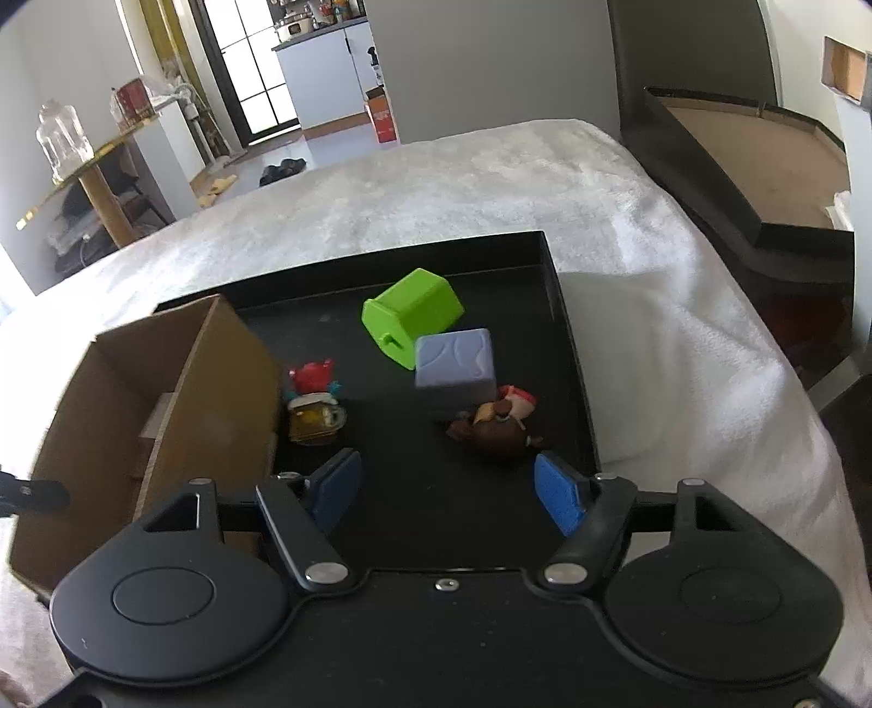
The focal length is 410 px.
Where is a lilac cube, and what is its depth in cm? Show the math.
Pixel: (455, 379)
Edge pixels: (449, 332), (459, 412)
Apparent span = sqrt((459 - 449)**2 + (412 - 332)**2) = 81 px
Physical span ~ 4.5 cm
Distance from the camera = focal length * physical span / apparent span = 410 * 4.5 / 81 = 22.8 cm
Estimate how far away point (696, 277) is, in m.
0.266
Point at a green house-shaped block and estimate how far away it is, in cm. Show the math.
Pixel: (419, 305)
Edge pixels: (379, 347), (441, 276)
Apparent span = sqrt((441 - 379)**2 + (347 - 276)**2) = 94 px
Physical span ~ 6.0 cm
Distance from the camera = focal length * physical span / apparent span = 410 * 6.0 / 94 = 26.2 cm
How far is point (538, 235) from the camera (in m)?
0.293
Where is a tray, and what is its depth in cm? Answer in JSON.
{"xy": [431, 505], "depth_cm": 20.6}
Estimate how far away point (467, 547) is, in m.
0.187
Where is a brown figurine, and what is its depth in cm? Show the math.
Pixel: (495, 431)
Edge pixels: (487, 403), (501, 459)
Apparent span = sqrt((501 - 487)**2 + (459 - 403)**2) = 58 px
Physical span ~ 3.1 cm
Distance from the camera = focal length * physical span / apparent span = 410 * 3.1 / 58 = 21.9 cm
